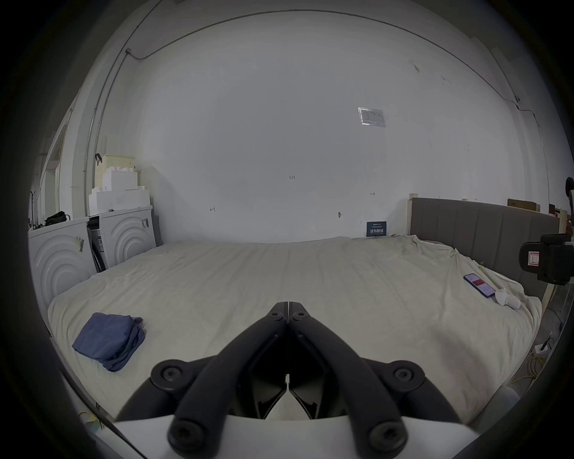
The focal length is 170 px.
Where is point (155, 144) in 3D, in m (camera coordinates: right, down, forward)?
(-1.278, -0.826, 1.163)

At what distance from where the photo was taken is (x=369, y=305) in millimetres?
422

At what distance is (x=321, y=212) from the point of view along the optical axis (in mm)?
1214

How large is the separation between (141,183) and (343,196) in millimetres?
1886

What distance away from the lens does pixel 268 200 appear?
48.00 inches

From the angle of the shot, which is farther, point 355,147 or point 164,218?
point 164,218

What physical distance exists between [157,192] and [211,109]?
89.0 cm

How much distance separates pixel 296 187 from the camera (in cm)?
119.1

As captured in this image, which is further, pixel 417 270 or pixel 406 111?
pixel 406 111

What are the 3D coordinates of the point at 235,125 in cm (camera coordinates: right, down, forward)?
(-40.3, -81.1, 111.6)

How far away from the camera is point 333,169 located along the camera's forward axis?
115.3 centimetres

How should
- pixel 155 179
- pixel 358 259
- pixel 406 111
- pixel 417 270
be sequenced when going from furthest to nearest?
pixel 155 179
pixel 406 111
pixel 358 259
pixel 417 270

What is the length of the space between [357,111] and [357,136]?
0.747ft

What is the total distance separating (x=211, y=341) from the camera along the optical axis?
0.314 meters

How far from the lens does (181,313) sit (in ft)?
1.300

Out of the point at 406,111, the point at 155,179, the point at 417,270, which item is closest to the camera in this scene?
the point at 417,270

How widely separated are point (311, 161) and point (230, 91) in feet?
3.044

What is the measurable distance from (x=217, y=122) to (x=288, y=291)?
1342mm

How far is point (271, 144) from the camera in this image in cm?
113.8

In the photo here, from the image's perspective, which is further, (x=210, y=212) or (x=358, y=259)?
(x=210, y=212)

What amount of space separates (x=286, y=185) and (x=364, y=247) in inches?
26.85

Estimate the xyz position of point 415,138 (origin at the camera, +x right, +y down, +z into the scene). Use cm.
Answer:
(110.0, -79.0, 104.4)

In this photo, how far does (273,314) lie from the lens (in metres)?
0.093
